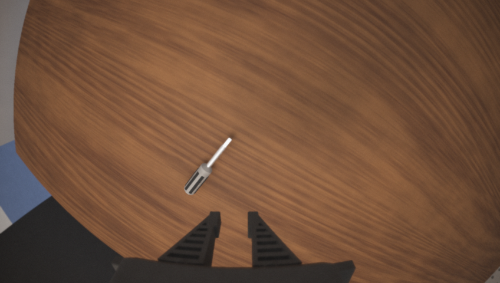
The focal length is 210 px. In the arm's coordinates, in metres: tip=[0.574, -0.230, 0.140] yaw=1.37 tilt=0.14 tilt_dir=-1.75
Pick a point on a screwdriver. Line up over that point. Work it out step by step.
Screwdriver: at (204, 170)
Where the gripper would land: (252, 161)
Error right in the image: about -0.044 m
Error up in the image: about -0.006 m
Image right, in the arm's axes = (cos(yaw), sin(yaw)) = (cos(1.37), sin(1.37)) = (0.199, 0.980)
Image up, in the arm's axes = (-sin(yaw), cos(yaw)) = (-0.980, 0.199)
Move = error right * image right + error up * image up = -0.044 * (0.199, 0.980) + (-0.006) * (-0.980, 0.199) = (-0.003, -0.044) m
Goal = tip + move = (0.574, -0.230) + (-0.003, -0.044) = (0.571, -0.274) m
Length of the move = sqrt((-0.003)^2 + (-0.044)^2) = 0.044 m
Lined up to begin with (within 0.02 m)? 0.044 >= 0.02, so no
